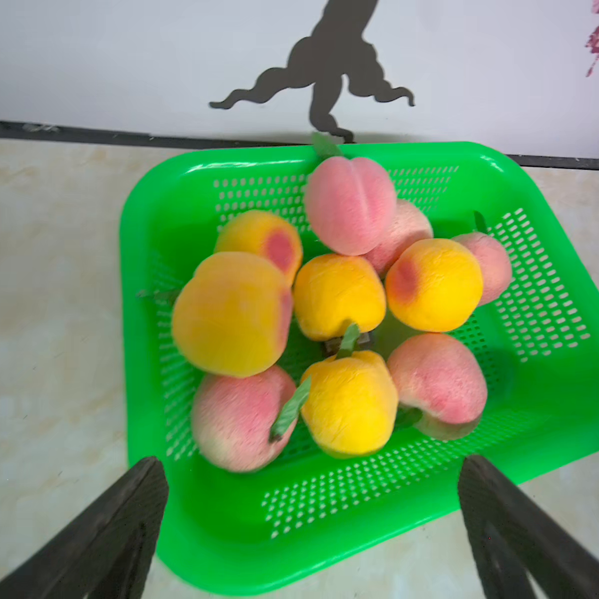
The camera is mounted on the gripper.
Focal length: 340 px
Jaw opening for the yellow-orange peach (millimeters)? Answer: roughly 68mm
